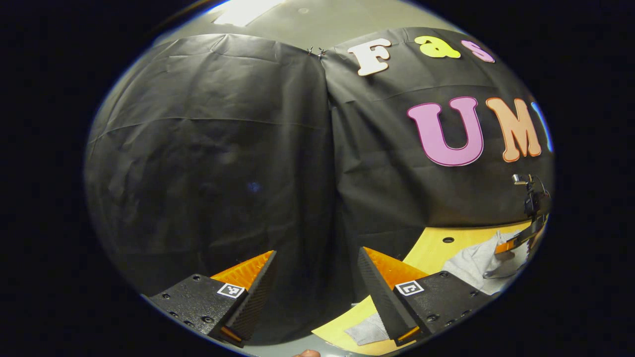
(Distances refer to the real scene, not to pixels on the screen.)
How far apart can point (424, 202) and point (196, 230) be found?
2.720ft

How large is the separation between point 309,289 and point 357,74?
1.197 m

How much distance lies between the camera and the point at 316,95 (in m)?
0.646

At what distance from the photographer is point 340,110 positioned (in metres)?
0.715

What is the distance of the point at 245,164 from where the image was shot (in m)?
0.390

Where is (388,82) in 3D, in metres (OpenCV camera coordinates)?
(0.345, -0.539, 0.566)

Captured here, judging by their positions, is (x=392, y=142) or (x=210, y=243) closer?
(x=210, y=243)

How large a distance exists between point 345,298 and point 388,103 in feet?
4.048

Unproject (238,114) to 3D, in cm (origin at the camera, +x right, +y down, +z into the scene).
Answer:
(-22.0, -21.0, 37.1)

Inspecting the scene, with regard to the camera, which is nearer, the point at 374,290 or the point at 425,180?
the point at 374,290

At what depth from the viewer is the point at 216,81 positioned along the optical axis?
0.318m

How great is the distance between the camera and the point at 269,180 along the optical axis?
441 millimetres

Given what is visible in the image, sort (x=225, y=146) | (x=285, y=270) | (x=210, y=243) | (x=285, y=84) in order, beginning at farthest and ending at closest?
(x=285, y=84), (x=285, y=270), (x=225, y=146), (x=210, y=243)

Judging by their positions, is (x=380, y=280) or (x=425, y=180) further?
(x=425, y=180)

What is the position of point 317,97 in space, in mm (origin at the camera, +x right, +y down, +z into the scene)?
(1, -438, 647)

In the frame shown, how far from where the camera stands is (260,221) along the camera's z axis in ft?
1.329

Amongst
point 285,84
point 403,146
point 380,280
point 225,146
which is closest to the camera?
point 380,280

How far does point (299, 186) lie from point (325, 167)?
0.168 m

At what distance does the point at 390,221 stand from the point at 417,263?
299 millimetres

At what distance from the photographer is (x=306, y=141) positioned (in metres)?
0.570

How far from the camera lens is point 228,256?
31.5 cm

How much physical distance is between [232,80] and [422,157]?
0.788 meters

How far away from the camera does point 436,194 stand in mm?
544
